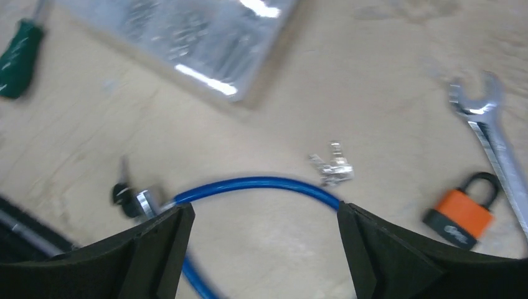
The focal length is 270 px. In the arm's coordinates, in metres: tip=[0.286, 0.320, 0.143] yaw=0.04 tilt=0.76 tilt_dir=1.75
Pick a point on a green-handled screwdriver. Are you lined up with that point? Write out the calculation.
Green-handled screwdriver: at (18, 57)
Where the gripper would land if it went straight down: (283, 171)
Offset right in the image ~ -0.274 m
Offset up in the image ~ 0.117 m
Image right, in the arm's axes = (cos(yaw), sin(yaw)) = (cos(0.04), sin(0.04)) = (0.999, 0.040)
Image up, in the arm's axes = (-sin(yaw), cos(yaw)) = (-0.040, 0.999)
Move = offset right * image right + offset up * image up = -0.274 * (0.999, 0.040) + 0.117 * (-0.040, 0.999) = (-0.278, 0.106) m
Goal = tip + move = (0.286, 0.320) + (-0.278, 0.106) = (0.008, 0.426) m
Distance to move = sqrt((-0.278)**2 + 0.106**2) = 0.298 m
Lined up (within 0.02 m)? 0.298 >= 0.02, so no
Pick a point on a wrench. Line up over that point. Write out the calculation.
Wrench: at (479, 111)
Where the gripper would land if it went straight down: (283, 171)
Offset right in the image ~ 0.179 m
Offset up in the image ~ 0.058 m
Image right, in the arm's axes = (cos(yaw), sin(yaw)) = (cos(0.04), sin(0.04)) = (0.999, 0.040)
Image up, in the arm's axes = (-sin(yaw), cos(yaw)) = (-0.040, 0.999)
Move = offset right * image right + offset up * image up = 0.179 * (0.999, 0.040) + 0.058 * (-0.040, 0.999) = (0.177, 0.065) m
Goal = tip + move = (0.286, 0.320) + (0.177, 0.065) = (0.463, 0.385) m
Distance to move = sqrt(0.177**2 + 0.065**2) = 0.189 m
Lined up already (within 0.02 m)? 0.189 >= 0.02, so no
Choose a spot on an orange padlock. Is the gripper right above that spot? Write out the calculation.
Orange padlock: at (459, 219)
Where the gripper would land if it went straight down: (283, 171)
Offset right in the image ~ 0.158 m
Offset up in the image ~ -0.038 m
Image right, in the arm's axes = (cos(yaw), sin(yaw)) = (cos(0.04), sin(0.04)) = (0.999, 0.040)
Image up, in the arm's axes = (-sin(yaw), cos(yaw)) = (-0.040, 0.999)
Move = offset right * image right + offset up * image up = 0.158 * (0.999, 0.040) + (-0.038) * (-0.040, 0.999) = (0.159, -0.032) m
Goal = tip + move = (0.286, 0.320) + (0.159, -0.032) = (0.445, 0.288) m
Distance to move = sqrt(0.159**2 + (-0.032)**2) = 0.162 m
Lined up (within 0.02 m)? 0.162 >= 0.02, so no
